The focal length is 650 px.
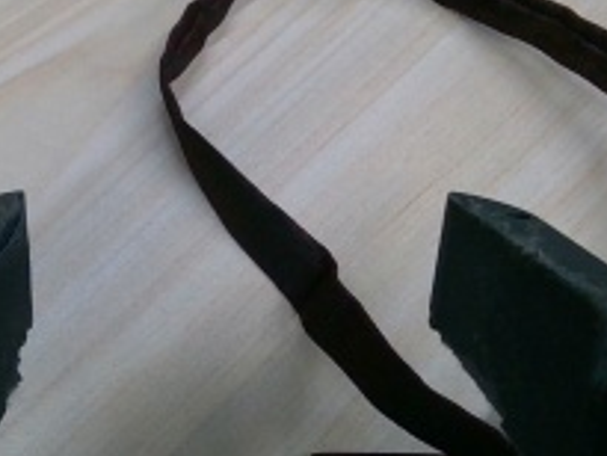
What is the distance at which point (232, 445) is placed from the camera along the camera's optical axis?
5.23 inches

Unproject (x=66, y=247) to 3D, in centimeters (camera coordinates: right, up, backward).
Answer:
(-5.5, -0.5, -14.3)

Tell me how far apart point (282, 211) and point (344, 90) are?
4.1 cm

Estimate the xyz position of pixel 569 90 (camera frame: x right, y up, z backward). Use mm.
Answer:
(68, 37, -184)

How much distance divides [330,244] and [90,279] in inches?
2.21

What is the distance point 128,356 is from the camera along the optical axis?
136mm

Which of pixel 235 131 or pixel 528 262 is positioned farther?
pixel 235 131

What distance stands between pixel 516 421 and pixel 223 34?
12.5 centimetres

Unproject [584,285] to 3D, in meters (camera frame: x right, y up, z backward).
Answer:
(0.031, -0.006, -0.080)

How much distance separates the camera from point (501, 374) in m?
0.09

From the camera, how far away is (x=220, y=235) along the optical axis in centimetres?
15.1

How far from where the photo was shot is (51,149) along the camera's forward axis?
0.499 ft

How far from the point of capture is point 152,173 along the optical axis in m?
0.15

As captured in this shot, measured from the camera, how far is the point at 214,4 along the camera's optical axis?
17.3 cm

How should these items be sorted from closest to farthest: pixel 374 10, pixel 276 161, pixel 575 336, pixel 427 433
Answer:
pixel 575 336 < pixel 427 433 < pixel 276 161 < pixel 374 10

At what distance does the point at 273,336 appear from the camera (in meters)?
0.14

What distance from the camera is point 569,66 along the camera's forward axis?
0.605 ft

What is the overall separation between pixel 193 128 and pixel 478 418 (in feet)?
0.30

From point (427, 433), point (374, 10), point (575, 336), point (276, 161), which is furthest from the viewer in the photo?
point (374, 10)

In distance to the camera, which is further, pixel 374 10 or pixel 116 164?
pixel 374 10

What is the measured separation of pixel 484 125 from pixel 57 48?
0.375 ft

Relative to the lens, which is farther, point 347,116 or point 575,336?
point 347,116

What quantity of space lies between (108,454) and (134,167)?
6.7cm
